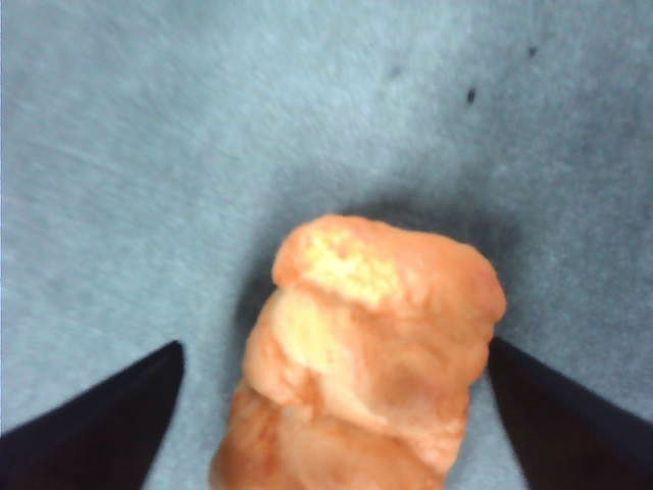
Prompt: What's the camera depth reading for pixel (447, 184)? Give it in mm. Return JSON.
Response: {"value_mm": 139}

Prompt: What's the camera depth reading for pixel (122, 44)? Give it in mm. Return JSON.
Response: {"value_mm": 153}

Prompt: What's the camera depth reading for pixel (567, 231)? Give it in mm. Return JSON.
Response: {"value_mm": 135}

